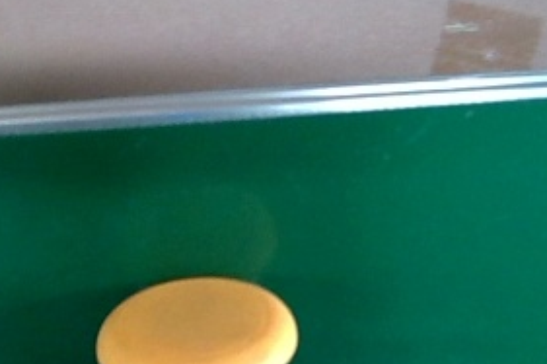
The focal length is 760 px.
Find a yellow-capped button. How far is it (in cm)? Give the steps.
Location: (189, 345)
Endpoints: (98, 352), (296, 338)
Apparent size = sqrt((296 - 98)^2 + (352 - 338)^2) = 198 px
Actual size: about 3.9 cm
Depth = focal length * actual size / apparent size = 760 * 3.9 / 198 = 15.0 cm
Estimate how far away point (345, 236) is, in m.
0.161
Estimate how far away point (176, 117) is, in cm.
15.4
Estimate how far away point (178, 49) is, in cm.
21.9
